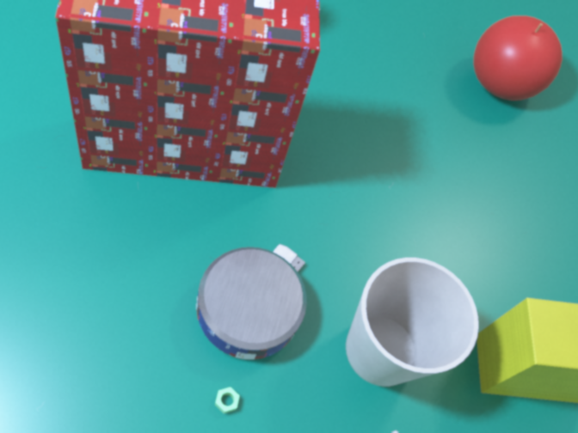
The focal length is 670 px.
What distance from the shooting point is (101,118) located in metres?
0.516

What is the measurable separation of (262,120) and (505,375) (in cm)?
26.8

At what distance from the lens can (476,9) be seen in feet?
2.502

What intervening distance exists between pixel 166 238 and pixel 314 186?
0.144 meters

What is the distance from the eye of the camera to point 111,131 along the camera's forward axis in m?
0.532

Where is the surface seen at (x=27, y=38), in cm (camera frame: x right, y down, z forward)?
(-25.0, -17.1, 63.7)

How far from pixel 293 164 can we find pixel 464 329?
0.223 metres

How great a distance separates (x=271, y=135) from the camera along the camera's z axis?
0.534 metres

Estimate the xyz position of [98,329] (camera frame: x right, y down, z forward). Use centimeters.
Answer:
(-14.9, 8.8, 52.2)

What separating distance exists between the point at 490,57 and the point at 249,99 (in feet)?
0.941

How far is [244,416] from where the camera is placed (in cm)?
51.2

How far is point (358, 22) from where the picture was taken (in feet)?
2.367

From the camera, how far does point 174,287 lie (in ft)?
1.800

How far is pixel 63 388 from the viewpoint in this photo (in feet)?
1.630

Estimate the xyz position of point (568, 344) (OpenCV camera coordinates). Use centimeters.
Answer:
(19.9, 9.1, 48.8)

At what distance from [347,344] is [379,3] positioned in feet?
1.290

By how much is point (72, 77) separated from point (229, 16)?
0.122 metres

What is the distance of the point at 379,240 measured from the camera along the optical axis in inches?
23.76
